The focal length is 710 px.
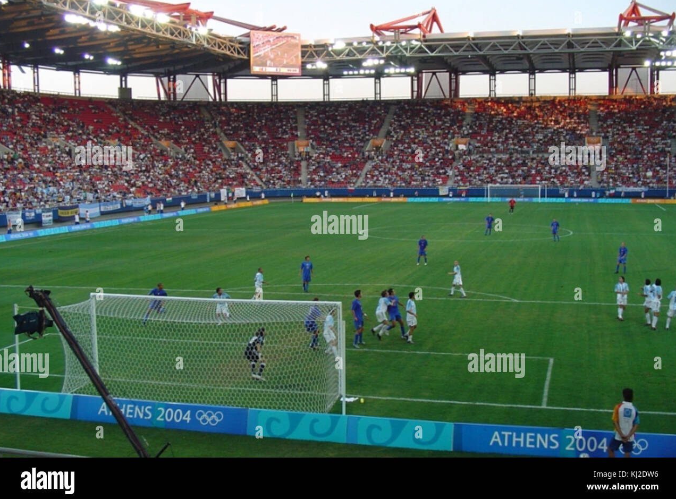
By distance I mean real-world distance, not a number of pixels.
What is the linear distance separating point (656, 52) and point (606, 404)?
67031mm

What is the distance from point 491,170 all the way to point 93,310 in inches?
2651

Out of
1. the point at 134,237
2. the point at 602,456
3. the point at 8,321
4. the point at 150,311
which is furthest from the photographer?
the point at 134,237

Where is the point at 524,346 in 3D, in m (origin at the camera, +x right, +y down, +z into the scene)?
(5.27, 2.74, 20.10)

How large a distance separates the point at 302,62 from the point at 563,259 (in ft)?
153

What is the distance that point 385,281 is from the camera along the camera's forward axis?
1169 inches

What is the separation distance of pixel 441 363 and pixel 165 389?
7.02 meters

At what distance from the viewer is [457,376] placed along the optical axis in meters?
17.6

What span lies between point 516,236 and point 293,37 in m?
35.1

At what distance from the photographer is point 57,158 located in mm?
64250

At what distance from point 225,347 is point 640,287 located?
1678cm

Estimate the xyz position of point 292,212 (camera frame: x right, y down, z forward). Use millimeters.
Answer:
(-4115, -3367, 64387)

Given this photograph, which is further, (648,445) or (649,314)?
(649,314)

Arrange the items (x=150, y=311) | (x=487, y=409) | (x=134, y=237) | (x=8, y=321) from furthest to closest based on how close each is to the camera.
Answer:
(x=134, y=237), (x=8, y=321), (x=150, y=311), (x=487, y=409)

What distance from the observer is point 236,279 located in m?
30.9

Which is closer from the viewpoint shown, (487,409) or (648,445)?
(648,445)

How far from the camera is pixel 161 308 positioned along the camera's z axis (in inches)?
772

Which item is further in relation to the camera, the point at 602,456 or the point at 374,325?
the point at 374,325

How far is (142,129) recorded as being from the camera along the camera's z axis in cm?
7862

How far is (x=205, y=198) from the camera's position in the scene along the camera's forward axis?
72847 millimetres

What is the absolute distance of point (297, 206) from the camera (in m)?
70.5

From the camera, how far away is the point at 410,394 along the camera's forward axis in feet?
53.7

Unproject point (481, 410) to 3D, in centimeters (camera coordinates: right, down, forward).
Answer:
(308, 346, 1529)
